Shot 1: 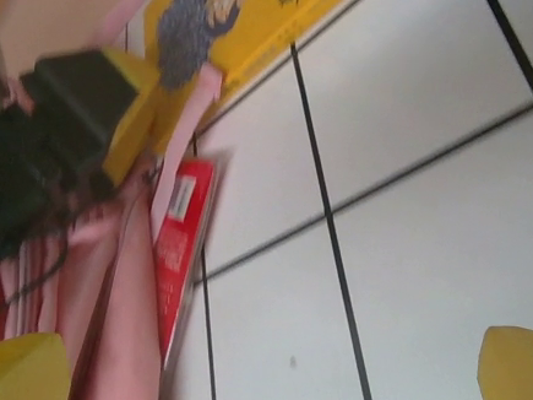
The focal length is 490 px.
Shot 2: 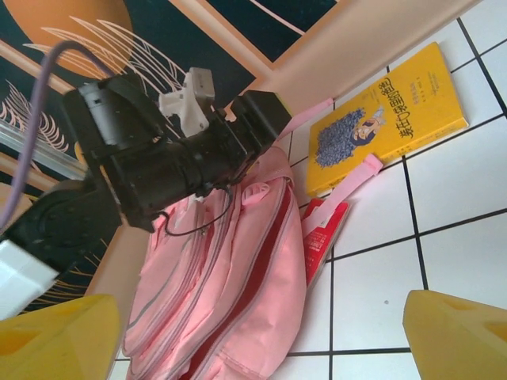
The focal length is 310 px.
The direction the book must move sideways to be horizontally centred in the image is left.
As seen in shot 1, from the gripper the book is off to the left.
